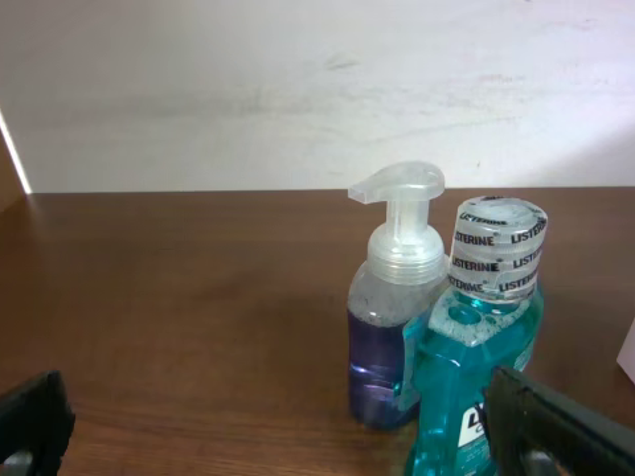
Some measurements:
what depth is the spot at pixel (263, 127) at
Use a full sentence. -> Relative to the camera, the spot at pixel (263, 127) sits at a depth of 60.3 centimeters.
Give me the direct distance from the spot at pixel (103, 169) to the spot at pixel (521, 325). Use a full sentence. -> The spot at pixel (103, 169) and the spot at pixel (521, 325) are 65.8 centimeters apart.
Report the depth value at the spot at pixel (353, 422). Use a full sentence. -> The camera is separated from the spot at pixel (353, 422) by 29.0 centimeters.
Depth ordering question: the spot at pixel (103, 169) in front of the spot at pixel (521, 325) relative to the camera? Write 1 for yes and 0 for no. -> 0
